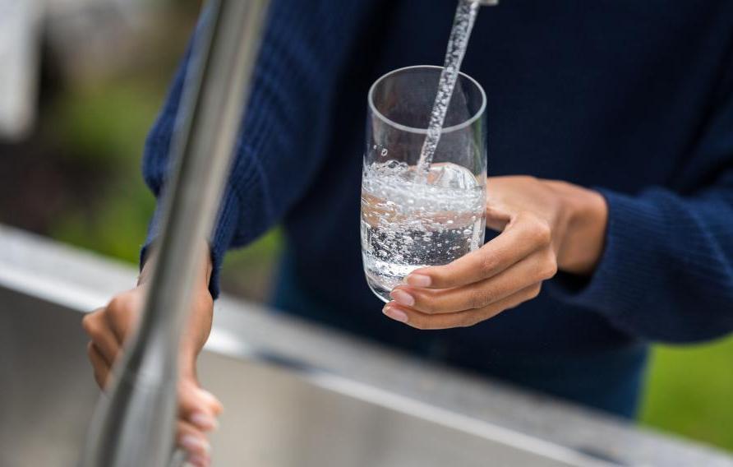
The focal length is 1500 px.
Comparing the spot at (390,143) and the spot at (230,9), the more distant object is the spot at (390,143).
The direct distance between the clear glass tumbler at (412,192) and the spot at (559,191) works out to 15.0 cm.
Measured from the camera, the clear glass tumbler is 84.6 cm away.
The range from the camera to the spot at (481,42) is 93.3 cm.
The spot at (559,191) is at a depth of 96.0 cm.
